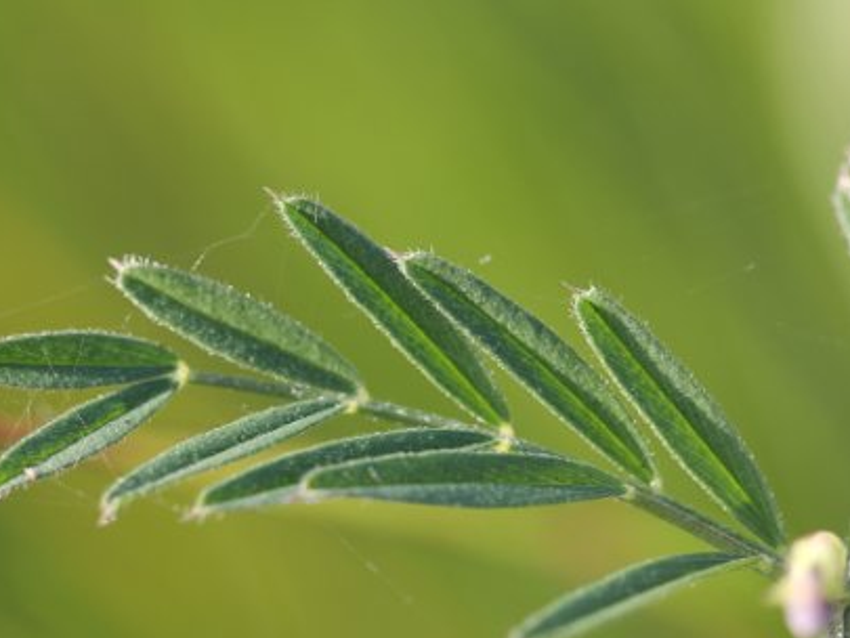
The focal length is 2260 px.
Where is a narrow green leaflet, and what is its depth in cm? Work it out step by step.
Position in the image: (466, 479)
Edges: (303, 483), (622, 483)
Size in pixels = 622 - 303 = 319 px
Actual size: about 1.3 cm
Depth = focal length * actual size / size in pixels = 2260 * 1.3 / 319 = 9.2 cm
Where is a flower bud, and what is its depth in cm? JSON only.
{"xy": [813, 584], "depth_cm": 8.1}
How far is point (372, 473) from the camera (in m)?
0.092
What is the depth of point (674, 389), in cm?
10.3
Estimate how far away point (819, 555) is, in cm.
8.3
